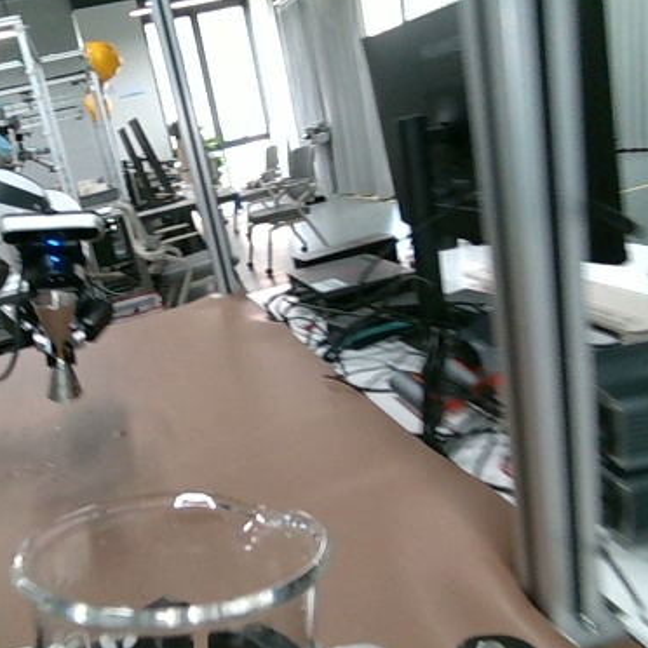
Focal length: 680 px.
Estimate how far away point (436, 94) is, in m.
0.926
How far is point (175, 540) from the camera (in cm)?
16.5
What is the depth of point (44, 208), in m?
0.839
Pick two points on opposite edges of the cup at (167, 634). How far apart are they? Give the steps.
Physical span: about 4.7 cm
Edge pixels: (37, 634), (310, 634)
Span in pixels = 310 - 37 = 273 px
